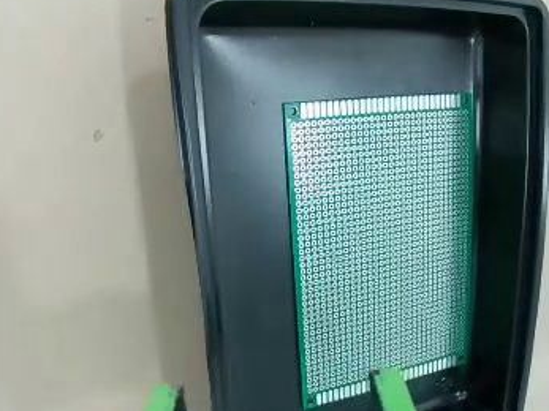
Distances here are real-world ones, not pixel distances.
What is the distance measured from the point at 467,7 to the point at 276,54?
66mm

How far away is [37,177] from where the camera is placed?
168 millimetres

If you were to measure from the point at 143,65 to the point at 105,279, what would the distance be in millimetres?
70

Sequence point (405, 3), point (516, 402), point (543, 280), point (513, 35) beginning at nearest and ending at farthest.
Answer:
point (405, 3) → point (513, 35) → point (516, 402) → point (543, 280)

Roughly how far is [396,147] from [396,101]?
0.055 ft

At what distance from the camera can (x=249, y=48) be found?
0.580ft

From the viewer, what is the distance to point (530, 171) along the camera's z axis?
199 millimetres

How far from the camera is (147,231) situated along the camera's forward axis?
7.21 inches

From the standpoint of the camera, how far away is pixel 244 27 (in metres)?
0.175

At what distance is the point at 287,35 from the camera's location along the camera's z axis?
0.591ft

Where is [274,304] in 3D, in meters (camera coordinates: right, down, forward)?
(0.000, 0.035, 0.198)

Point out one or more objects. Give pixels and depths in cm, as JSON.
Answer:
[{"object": "tray", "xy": [193, 166], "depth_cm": 14.7}]

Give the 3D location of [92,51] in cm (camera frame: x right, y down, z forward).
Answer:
(-5.6, -4.8, 16.7)

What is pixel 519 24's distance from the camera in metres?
0.188

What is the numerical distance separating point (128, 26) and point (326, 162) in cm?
8.0

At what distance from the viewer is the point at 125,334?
187 mm

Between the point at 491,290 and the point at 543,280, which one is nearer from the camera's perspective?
the point at 491,290

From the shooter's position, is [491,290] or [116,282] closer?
[116,282]
